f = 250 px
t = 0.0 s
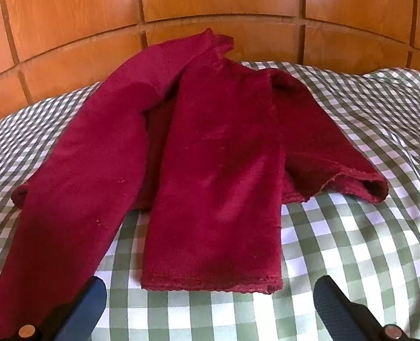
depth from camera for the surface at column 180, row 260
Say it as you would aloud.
one hundred fifty-nine millimetres
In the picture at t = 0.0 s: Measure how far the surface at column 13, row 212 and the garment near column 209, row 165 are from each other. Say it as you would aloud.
two hundred seventy-five millimetres
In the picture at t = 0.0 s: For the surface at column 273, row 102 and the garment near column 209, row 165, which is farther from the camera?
the surface at column 273, row 102
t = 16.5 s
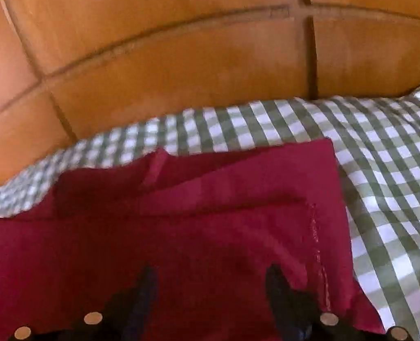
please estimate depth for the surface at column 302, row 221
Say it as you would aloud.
one hundred fifty-nine millimetres
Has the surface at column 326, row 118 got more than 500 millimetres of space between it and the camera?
no
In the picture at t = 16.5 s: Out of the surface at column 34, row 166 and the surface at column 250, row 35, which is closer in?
the surface at column 250, row 35
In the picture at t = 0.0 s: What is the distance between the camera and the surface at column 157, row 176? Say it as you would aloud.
two hundred forty-four millimetres
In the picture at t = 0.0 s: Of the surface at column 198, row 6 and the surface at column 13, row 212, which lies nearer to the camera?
the surface at column 13, row 212
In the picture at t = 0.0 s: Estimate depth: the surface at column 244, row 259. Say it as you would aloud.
one hundred sixty-two millimetres
